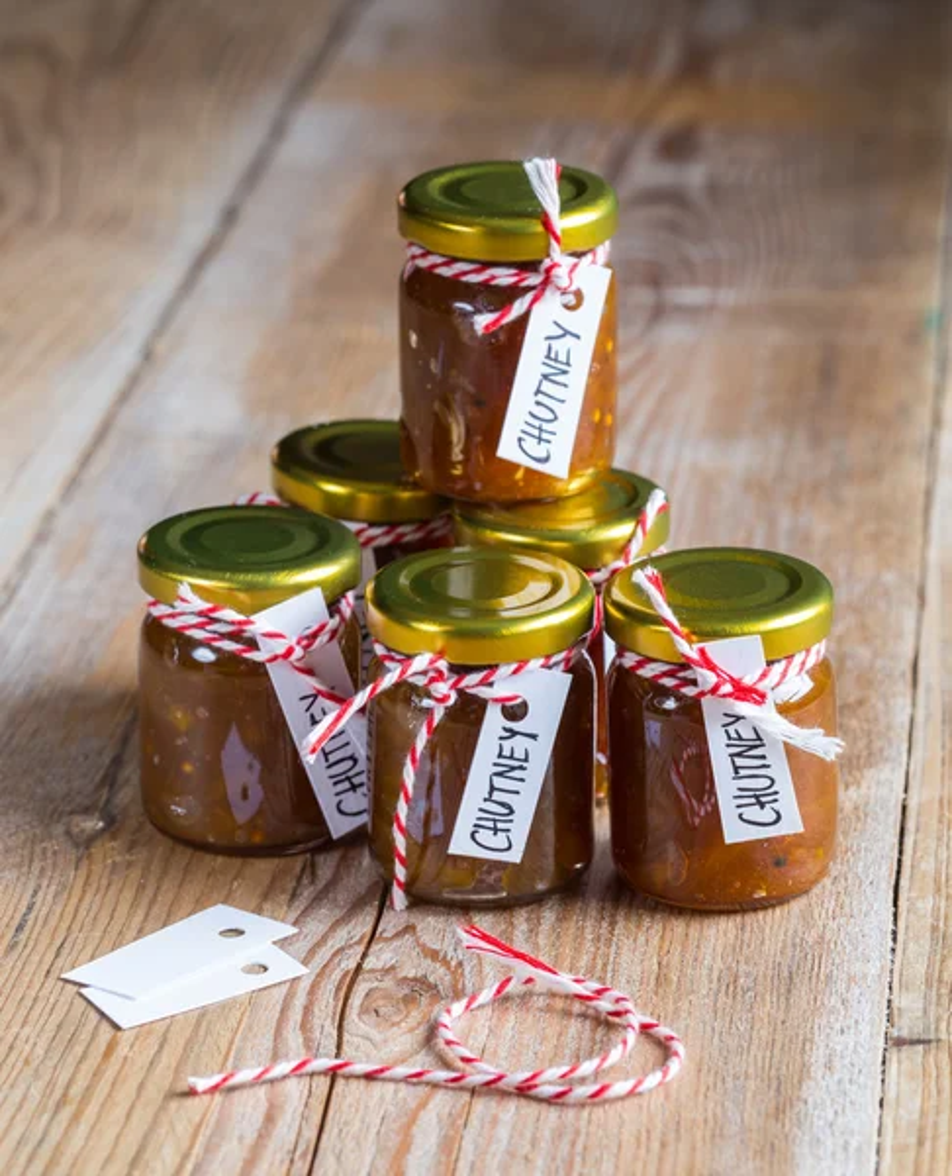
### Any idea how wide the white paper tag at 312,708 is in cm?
1.8cm

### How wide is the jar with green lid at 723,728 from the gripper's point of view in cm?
5.1cm

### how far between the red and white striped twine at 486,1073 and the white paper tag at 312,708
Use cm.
11.1cm

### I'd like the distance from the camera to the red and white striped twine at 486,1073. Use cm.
65.5cm

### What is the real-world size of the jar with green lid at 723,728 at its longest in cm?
8.3cm

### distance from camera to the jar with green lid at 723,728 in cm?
68.5cm

